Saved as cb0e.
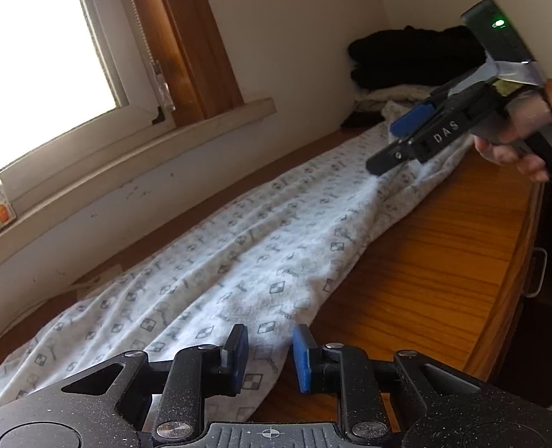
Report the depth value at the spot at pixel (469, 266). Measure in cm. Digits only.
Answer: 20.2
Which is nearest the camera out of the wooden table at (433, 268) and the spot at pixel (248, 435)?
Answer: spot at pixel (248, 435)
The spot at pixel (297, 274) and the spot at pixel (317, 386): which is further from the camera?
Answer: spot at pixel (297, 274)
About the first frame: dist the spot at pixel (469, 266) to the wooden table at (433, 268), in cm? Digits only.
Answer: 2.7
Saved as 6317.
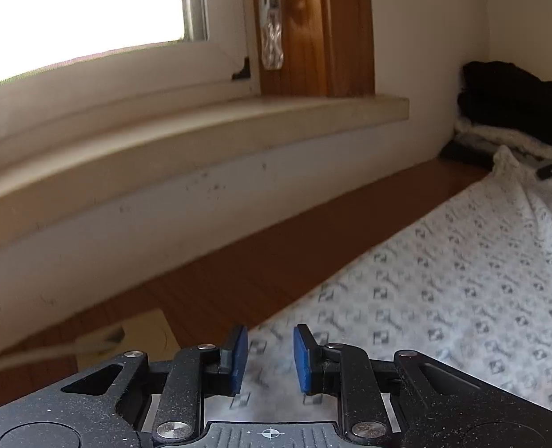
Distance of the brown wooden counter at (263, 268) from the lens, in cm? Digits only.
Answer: 26.0
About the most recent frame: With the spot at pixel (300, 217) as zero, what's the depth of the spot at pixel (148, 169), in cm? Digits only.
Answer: -14.7
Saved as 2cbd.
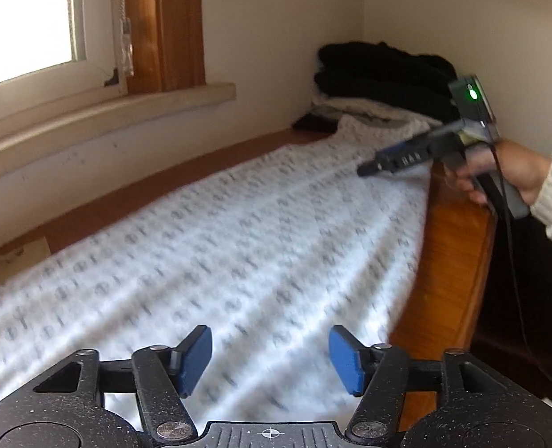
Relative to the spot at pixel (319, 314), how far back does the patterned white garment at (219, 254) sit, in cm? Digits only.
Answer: 5.7
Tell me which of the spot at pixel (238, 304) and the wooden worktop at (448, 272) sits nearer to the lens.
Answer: spot at pixel (238, 304)
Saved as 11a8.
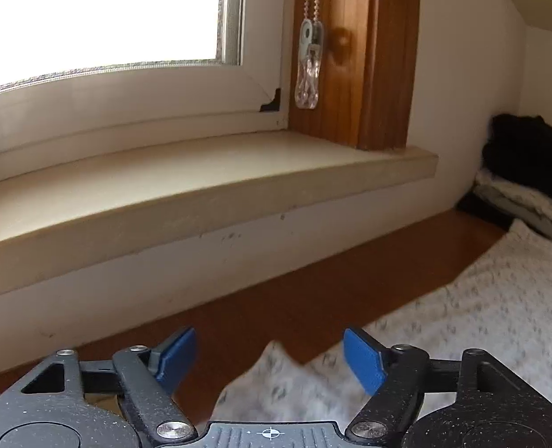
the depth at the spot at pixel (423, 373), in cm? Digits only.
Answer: 8.0
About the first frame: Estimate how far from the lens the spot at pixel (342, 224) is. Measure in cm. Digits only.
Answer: 24.8
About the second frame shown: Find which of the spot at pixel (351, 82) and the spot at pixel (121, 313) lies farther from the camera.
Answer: spot at pixel (351, 82)
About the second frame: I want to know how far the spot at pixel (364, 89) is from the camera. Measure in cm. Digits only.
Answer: 33.5
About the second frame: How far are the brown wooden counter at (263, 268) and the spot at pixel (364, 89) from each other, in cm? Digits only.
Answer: 22.4
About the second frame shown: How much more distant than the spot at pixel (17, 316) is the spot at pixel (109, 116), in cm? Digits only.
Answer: 9.9
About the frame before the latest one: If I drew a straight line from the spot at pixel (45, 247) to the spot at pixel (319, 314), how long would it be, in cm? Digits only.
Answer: 29.0
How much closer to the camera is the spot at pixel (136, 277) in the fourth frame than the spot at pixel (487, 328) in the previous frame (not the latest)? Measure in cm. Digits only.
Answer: 34.3
